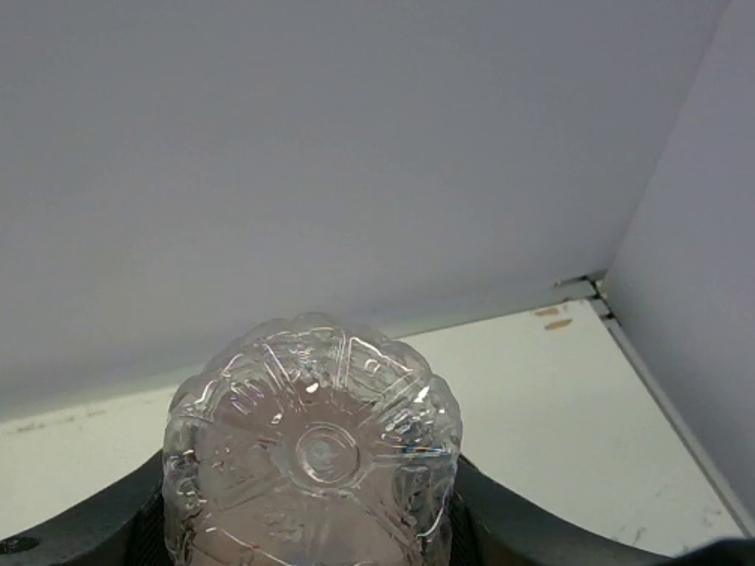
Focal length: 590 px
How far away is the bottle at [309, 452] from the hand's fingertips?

Approximately 0.052 metres.

